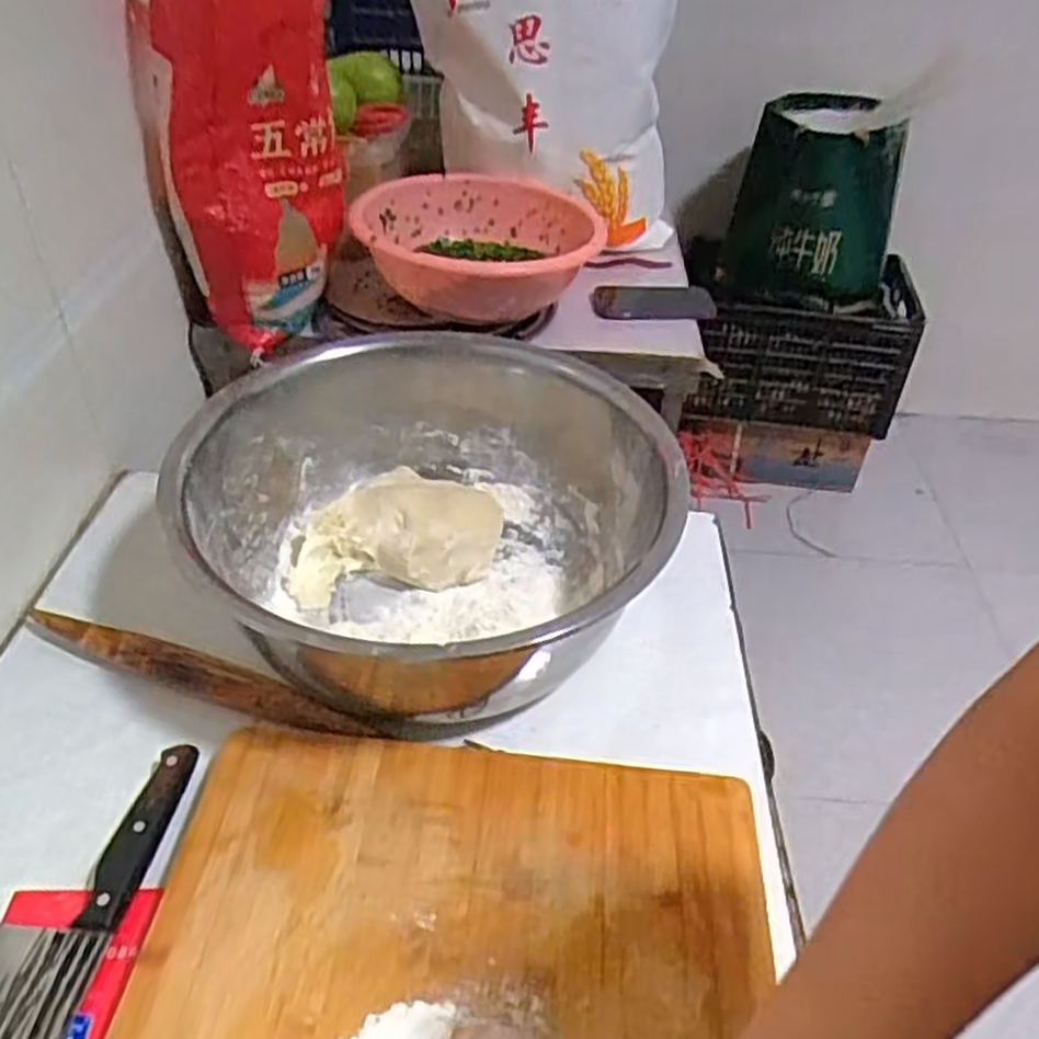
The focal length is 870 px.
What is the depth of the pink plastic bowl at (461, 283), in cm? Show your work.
Edges: (349, 231), (607, 231)
Real span: about 31.2 cm
Span in pixels = 607 - 349 = 258 px
Distance from the camera = focal length * real span / span in pixels = 870 * 31.2 / 258 = 105.2 cm
